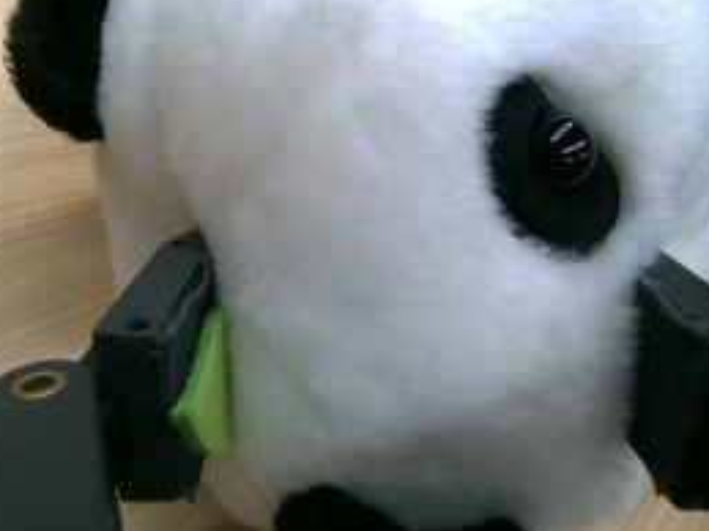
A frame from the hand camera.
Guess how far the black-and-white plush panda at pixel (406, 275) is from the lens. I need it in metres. 0.085
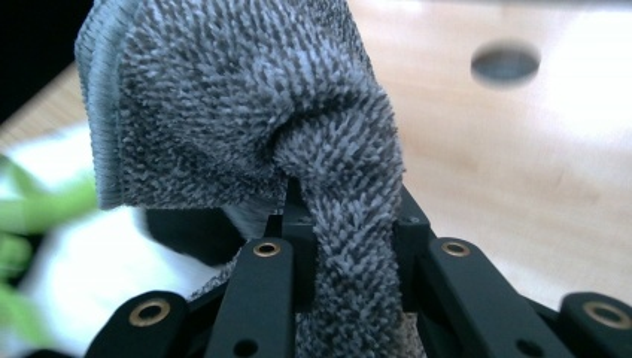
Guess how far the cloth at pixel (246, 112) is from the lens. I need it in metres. 0.077
